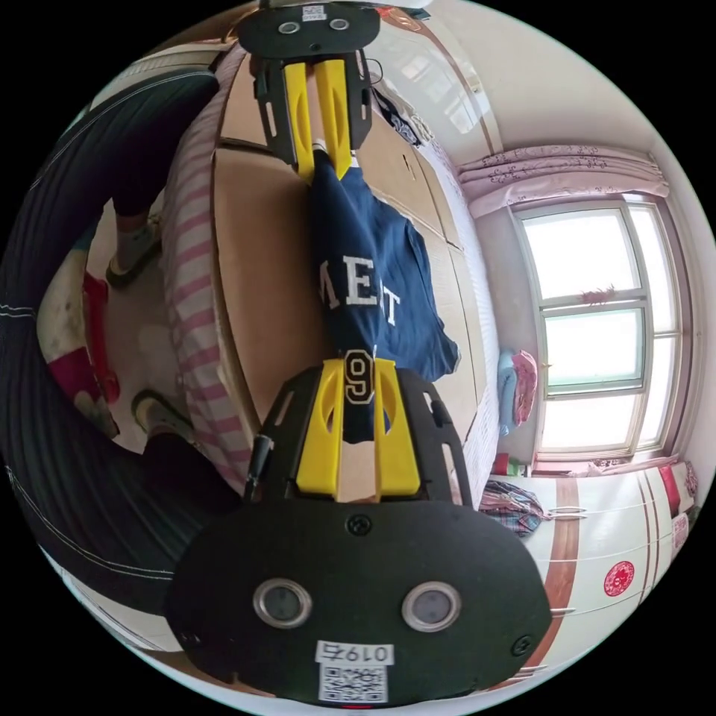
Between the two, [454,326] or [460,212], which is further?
[460,212]

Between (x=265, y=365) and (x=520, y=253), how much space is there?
2.96 m

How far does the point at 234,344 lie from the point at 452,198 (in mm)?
1766

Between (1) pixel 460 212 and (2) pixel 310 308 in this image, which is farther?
(1) pixel 460 212

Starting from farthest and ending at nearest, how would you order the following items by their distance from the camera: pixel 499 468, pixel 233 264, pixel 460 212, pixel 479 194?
pixel 499 468
pixel 479 194
pixel 460 212
pixel 233 264

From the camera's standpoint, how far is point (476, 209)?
6.119ft

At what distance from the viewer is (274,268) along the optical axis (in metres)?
0.21

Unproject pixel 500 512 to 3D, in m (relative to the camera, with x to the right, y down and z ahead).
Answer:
(1.478, 1.520, 1.584)

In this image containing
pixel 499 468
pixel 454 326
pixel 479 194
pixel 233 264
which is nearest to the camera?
pixel 233 264

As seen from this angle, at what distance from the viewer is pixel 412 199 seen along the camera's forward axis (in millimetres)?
539

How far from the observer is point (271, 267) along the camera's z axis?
207 millimetres

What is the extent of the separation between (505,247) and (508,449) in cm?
277.3

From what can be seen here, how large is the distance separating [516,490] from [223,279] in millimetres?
2918

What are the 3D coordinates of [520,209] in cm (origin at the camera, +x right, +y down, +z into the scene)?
(214.9, -209.4, 180.6)

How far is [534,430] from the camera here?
89.06 inches

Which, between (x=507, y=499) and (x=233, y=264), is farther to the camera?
(x=507, y=499)

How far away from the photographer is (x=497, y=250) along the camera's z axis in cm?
201.7

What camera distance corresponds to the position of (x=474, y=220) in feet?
6.59

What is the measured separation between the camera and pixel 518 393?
1.88 meters

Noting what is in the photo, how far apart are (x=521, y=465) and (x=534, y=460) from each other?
22.9 centimetres

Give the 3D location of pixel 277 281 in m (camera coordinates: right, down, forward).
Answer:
(-0.092, -0.096, 0.214)

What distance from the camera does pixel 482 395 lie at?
1052 millimetres

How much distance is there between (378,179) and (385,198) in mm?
57
